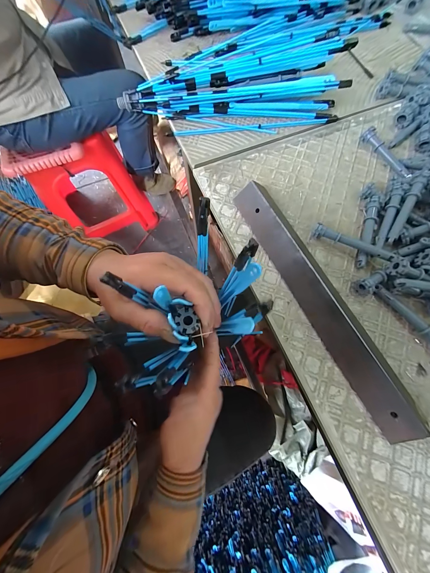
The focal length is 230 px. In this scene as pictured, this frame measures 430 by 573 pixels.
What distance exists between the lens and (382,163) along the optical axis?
336mm

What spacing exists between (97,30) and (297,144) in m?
0.782

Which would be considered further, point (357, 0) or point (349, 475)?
point (357, 0)

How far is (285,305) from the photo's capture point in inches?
10.70

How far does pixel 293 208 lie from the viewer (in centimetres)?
31.2

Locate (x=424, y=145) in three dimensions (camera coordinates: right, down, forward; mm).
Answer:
(300, -201, 332)

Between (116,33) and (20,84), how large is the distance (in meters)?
0.321

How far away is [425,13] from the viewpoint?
0.428 meters

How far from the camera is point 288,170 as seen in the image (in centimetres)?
33.2

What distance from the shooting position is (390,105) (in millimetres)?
369

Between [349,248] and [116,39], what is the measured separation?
90.5cm

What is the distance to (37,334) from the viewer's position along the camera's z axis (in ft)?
0.539

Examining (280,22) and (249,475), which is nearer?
(280,22)

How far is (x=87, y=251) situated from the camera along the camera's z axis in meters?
0.232

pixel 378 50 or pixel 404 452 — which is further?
pixel 378 50

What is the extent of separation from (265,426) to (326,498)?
312mm

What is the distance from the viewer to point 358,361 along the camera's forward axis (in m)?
0.236

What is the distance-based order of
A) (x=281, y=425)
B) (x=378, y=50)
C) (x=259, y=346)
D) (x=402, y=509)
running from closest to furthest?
(x=402, y=509)
(x=378, y=50)
(x=281, y=425)
(x=259, y=346)

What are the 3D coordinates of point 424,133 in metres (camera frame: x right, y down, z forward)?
(0.296, -0.216, 0.328)

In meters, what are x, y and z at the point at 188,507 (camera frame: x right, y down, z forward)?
(-0.024, 0.206, 0.216)

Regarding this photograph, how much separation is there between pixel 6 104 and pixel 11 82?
54 millimetres

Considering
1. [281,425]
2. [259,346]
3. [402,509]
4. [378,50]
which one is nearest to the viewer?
[402,509]

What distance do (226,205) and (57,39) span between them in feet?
3.125
